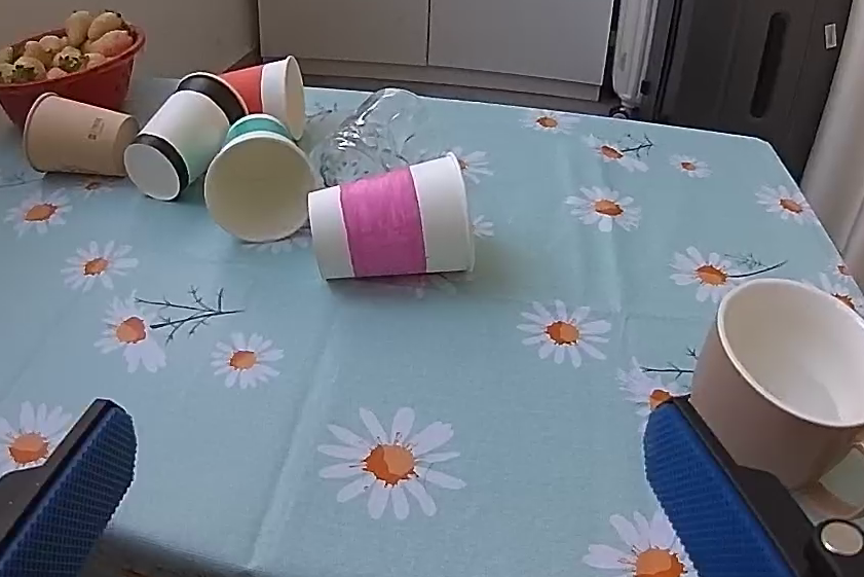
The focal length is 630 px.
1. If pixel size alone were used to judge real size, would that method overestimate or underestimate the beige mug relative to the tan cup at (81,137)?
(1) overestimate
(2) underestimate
1
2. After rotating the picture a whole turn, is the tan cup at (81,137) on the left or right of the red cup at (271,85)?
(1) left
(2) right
1
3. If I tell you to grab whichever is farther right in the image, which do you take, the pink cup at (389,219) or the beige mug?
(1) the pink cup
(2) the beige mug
2
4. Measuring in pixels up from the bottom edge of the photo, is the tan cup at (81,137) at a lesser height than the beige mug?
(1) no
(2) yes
1
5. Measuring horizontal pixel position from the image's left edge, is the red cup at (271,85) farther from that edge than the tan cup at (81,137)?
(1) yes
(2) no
1
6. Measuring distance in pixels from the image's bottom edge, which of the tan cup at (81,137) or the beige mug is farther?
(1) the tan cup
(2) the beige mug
1
